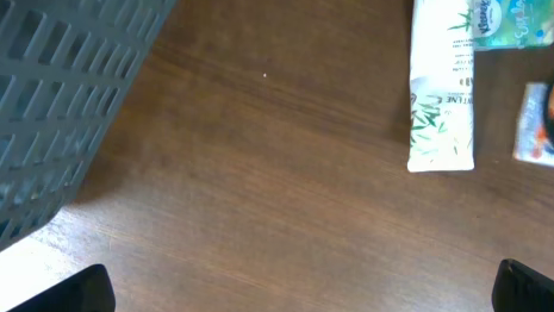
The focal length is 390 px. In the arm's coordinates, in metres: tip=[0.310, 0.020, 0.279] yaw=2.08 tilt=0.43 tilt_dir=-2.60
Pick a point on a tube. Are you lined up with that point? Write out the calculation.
Tube: pixel (441, 32)
Going straight down, the gripper lands at: (309, 174)
Gap right in the picture ≈ 0.112 m
Gap up in the picture ≈ 0.127 m
Picture right, in the arm's axes = (cos(yaw), sin(yaw)) = (cos(2.08), sin(2.08)) = (-0.487, 0.873)
Picture up, in the arm's axes = (-sin(yaw), cos(yaw)) = (-0.873, -0.487)
Move = gap right × picture right + gap up × picture up = 0.112 × (-0.487, 0.873) + 0.127 × (-0.873, -0.487) = (-0.165, 0.036) m
New position = tip + move = (0.310, 0.020) + (-0.165, 0.036) = (0.145, 0.056) m
Distance to move = √((-0.165)² + 0.036²) = 0.169 m
Lined up (within 0.02 m)? 0.169 ≥ 0.02, so no
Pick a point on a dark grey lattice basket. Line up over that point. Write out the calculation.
Dark grey lattice basket: pixel (49, 2)
Going straight down, the gripper lands at: (309, 174)
Gap right in the picture ≈ -0.135 m
Gap up in the picture ≈ 0.104 m
Picture right, in the arm's axes = (cos(yaw), sin(yaw)) = (cos(2.08), sin(2.08)) = (-0.487, 0.873)
Picture up, in the arm's axes = (-sin(yaw), cos(yaw)) = (-0.873, -0.487)
Move = gap right × picture right + gap up × picture up = -0.135 × (-0.487, 0.873) + 0.104 × (-0.873, -0.487) = (-0.025, -0.169) m
New position = tip + move = (0.310, 0.020) + (-0.025, -0.169) = (0.285, -0.149) m
Distance to move = √((-0.025)² + (-0.169)²) = 0.171 m
Already lined up (within 0.02 m)? 0.171 ≥ 0.02, so no
